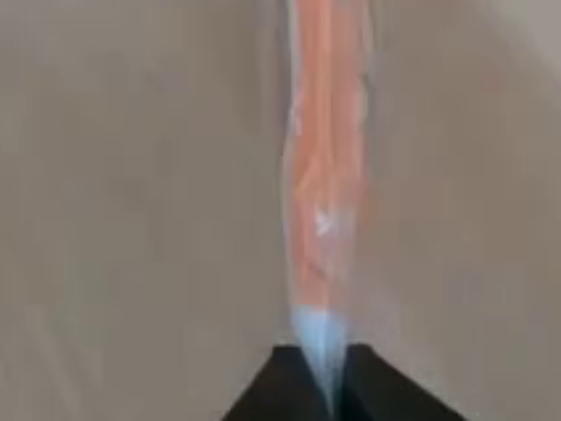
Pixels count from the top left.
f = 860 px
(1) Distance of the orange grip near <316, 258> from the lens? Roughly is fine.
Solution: Approximately 14 cm
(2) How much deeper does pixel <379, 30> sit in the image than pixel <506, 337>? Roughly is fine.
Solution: Approximately 3 cm
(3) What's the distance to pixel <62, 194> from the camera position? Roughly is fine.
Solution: Approximately 15 cm
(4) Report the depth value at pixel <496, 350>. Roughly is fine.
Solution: Approximately 13 cm
